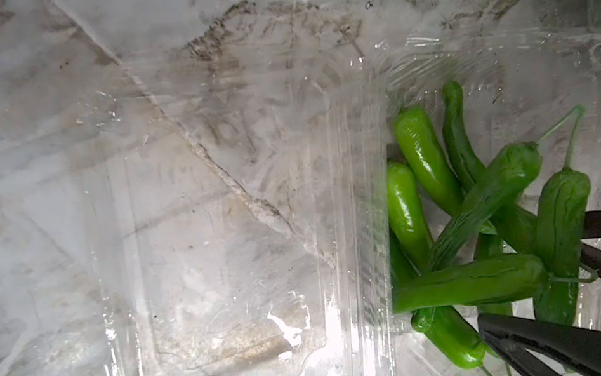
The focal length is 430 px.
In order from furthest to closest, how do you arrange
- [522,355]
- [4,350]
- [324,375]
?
[324,375], [4,350], [522,355]

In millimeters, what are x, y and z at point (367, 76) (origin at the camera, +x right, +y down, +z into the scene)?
(37, -56, 248)

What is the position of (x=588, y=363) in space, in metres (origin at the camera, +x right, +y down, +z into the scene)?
(0.101, 0.058, 0.144)

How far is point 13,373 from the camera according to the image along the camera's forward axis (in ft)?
0.678

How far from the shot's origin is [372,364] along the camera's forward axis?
26.3 cm

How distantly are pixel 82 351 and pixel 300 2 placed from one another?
20.4 centimetres

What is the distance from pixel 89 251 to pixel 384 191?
165mm

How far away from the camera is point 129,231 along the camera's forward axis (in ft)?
0.716

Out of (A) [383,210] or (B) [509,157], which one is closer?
(B) [509,157]

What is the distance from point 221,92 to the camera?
8.91 inches

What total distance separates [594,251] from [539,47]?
128 millimetres

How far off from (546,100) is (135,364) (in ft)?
0.955

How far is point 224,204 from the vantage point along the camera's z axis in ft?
0.757

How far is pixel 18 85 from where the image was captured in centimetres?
20.1

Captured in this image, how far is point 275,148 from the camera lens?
236 millimetres

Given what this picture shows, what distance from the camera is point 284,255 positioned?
0.242 m

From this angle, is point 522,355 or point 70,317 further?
point 70,317

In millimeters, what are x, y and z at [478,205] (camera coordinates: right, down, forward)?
(92, 10, 222)

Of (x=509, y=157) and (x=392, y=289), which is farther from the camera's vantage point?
(x=392, y=289)

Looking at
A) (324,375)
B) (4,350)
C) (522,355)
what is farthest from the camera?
(324,375)

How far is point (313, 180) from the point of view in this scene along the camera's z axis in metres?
0.244

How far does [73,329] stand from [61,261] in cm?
3.4

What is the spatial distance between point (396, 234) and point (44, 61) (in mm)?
194
